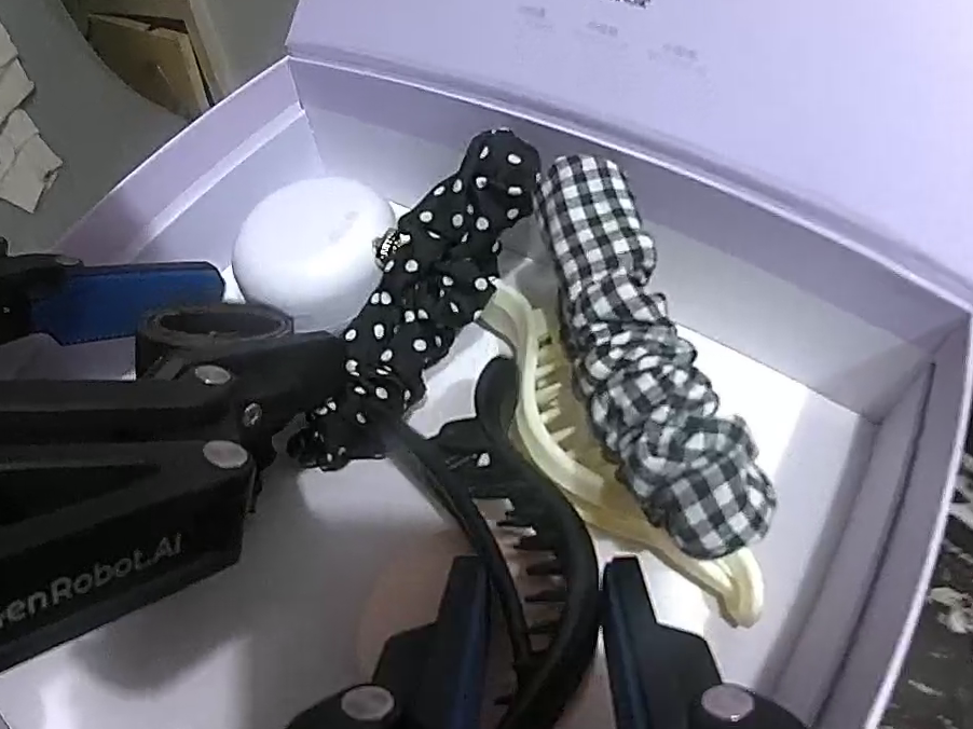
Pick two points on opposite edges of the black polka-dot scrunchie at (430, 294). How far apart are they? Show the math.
Real size ~ 10.1 cm
Edge pixels: (300, 465), (523, 140)
Size in the image = sqrt((523 - 300)**2 + (465 - 140)**2) = 394 px
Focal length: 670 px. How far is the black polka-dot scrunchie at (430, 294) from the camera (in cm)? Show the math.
Depth = focal length * real size / size in the image = 670 * 10.1 / 394 = 17.2 cm
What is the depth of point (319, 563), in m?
0.16
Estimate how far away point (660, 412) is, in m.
0.12
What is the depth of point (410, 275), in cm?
16.0
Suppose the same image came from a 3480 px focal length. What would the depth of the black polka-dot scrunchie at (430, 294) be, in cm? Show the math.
Depth = focal length * real size / size in the image = 3480 * 10.1 / 394 = 89.2 cm
